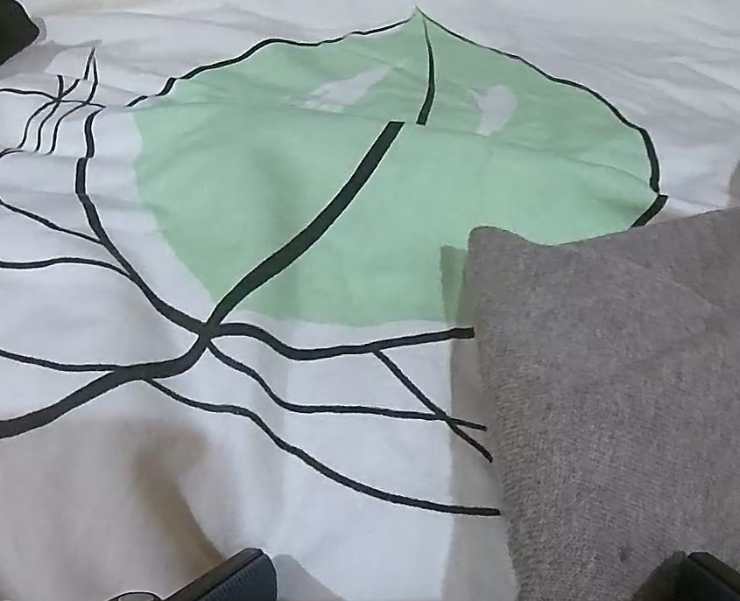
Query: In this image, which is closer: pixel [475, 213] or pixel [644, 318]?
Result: pixel [644, 318]
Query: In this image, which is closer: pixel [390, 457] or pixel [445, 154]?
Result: pixel [390, 457]
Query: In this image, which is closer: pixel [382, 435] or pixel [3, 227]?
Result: pixel [382, 435]
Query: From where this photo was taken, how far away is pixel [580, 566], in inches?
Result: 4.6
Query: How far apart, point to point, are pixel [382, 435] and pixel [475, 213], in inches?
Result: 3.7
